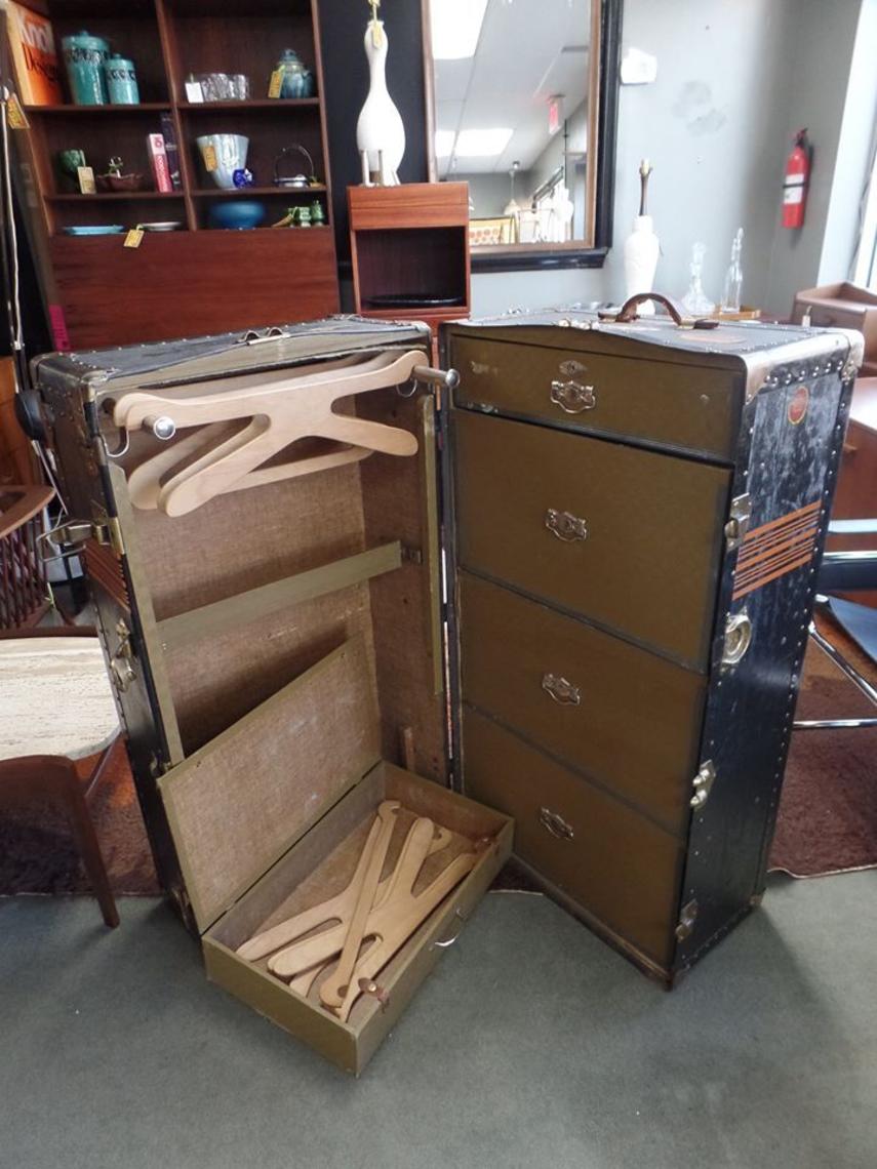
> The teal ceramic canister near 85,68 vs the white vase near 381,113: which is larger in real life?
white vase
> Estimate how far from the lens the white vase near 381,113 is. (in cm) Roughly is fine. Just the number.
312
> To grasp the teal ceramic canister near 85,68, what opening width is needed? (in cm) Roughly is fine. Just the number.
12
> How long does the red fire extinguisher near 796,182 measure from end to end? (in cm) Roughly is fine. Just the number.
36
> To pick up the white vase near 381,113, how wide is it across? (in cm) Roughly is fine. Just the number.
13
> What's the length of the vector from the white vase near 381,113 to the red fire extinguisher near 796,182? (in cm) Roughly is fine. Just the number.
153
